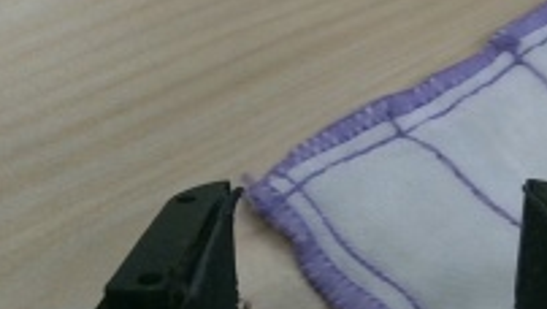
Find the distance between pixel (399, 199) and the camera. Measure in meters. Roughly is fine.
0.15
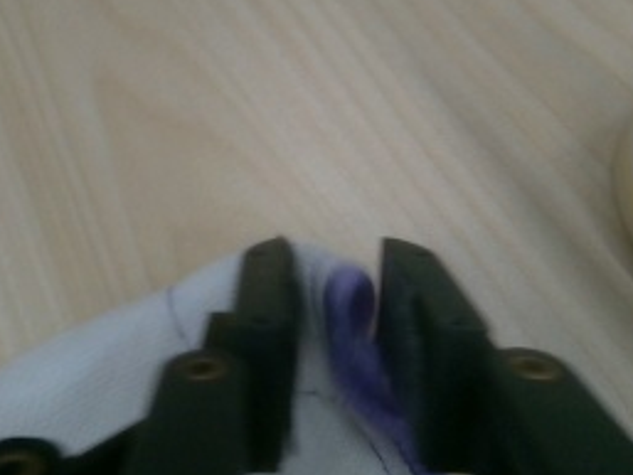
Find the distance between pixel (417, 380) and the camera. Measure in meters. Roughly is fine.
0.08
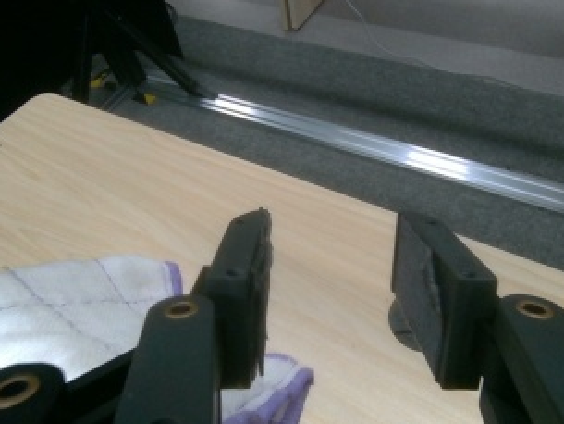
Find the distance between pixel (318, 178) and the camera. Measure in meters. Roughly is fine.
1.19
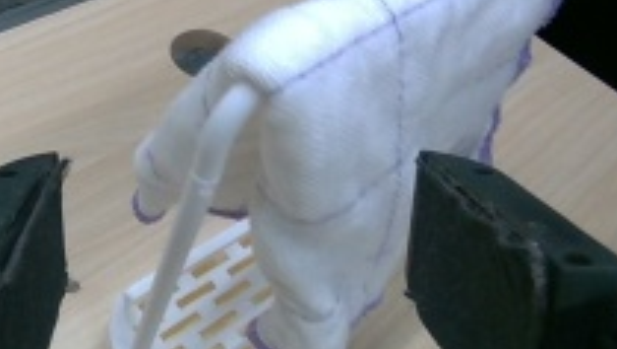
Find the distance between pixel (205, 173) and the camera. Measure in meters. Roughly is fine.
0.15
